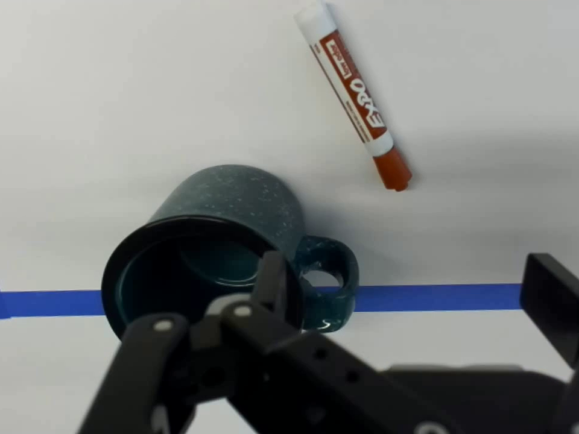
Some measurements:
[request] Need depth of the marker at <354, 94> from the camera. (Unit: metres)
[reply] The depth of the marker at <354, 94> is 0.250 m.
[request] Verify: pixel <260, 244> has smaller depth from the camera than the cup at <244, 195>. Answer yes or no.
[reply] yes
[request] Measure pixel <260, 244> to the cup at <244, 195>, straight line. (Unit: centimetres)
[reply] The distance separating pixel <260, 244> and the cup at <244, 195> is roughly 4.1 cm.
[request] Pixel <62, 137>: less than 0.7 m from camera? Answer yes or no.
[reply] yes
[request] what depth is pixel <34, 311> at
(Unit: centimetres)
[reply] Seen from the camera, pixel <34, 311> lies at a depth of 35.6 cm.
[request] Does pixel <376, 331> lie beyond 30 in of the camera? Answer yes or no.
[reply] no
